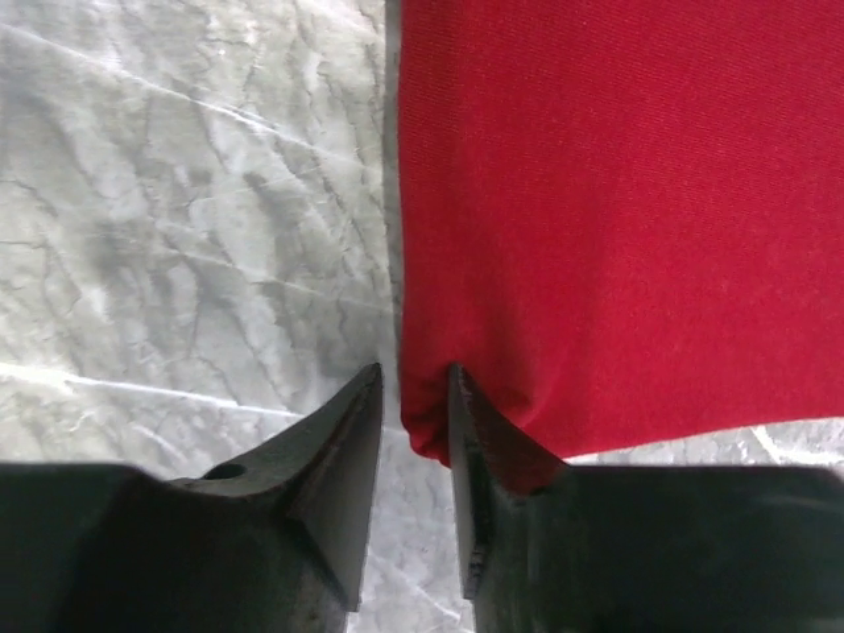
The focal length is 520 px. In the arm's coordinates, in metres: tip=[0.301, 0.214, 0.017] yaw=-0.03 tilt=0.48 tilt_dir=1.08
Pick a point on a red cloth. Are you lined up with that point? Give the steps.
Red cloth: pixel (623, 168)
Going straight down, the gripper lands at: (413, 375)
Gap right in the image ≈ 0.055 m
Gap up in the image ≈ 0.058 m
Image right, in the arm's axes = (cos(yaw), sin(yaw)) = (cos(-0.03), sin(-0.03)) = (1.000, -0.030)
Image up, in the arm's axes = (-sin(yaw), cos(yaw)) = (0.030, 1.000)
Move = gap right · image right + gap up · image up = 0.055 · (1.000, -0.030) + 0.058 · (0.030, 1.000) = (0.057, 0.056) m
Target = tip + move = (0.301, 0.214) + (0.057, 0.056) = (0.358, 0.270) m
Distance to move = √(0.057² + 0.056²) = 0.080 m
Lined up (within 0.02 m)? 0.080 ≥ 0.02, so no
